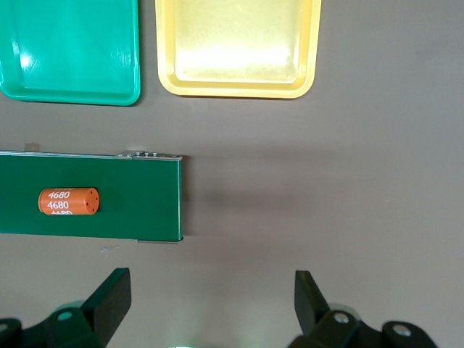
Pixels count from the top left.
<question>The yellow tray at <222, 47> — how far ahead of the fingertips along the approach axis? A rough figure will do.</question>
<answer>approx. 14in</answer>
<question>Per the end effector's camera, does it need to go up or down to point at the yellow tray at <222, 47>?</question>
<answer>up</answer>
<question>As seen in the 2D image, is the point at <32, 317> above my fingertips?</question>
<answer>no</answer>
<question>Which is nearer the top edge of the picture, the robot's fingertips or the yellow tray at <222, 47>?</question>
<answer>the yellow tray at <222, 47></answer>
